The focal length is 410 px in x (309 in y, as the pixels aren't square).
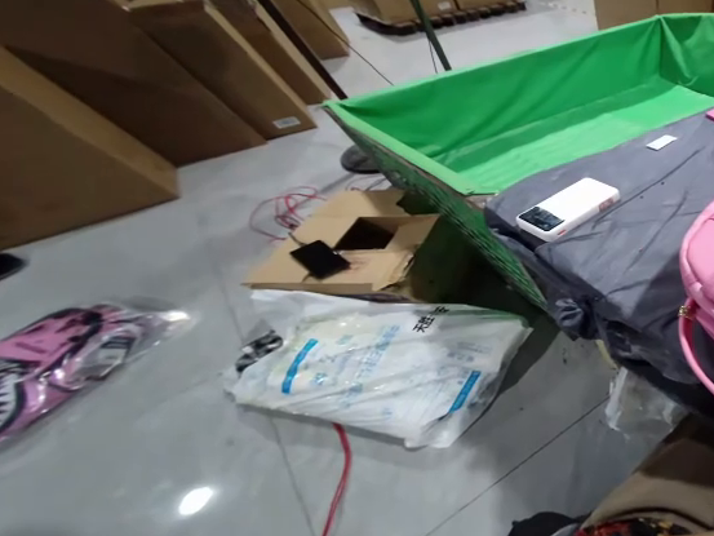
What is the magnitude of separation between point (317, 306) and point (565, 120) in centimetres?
156.4

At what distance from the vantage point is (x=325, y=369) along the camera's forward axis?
130.3 cm

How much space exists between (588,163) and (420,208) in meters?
0.751

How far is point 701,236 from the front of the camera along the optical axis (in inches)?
11.17

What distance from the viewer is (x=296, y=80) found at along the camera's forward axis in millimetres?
2889

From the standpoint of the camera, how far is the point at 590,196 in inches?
20.29

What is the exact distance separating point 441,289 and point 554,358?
39.8cm

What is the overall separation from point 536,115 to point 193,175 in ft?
6.143

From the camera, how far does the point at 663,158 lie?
0.525 meters

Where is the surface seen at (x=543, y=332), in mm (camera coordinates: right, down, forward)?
(441, 263, 1161)

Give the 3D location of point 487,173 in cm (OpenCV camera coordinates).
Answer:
(40.2, -48.6, 167.5)

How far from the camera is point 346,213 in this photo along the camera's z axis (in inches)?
56.44

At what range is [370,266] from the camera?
1234 millimetres

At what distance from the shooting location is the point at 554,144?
72.30 inches

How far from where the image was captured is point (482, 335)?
1.108 m

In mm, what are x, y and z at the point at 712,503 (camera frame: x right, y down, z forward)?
(269, 291, 296)
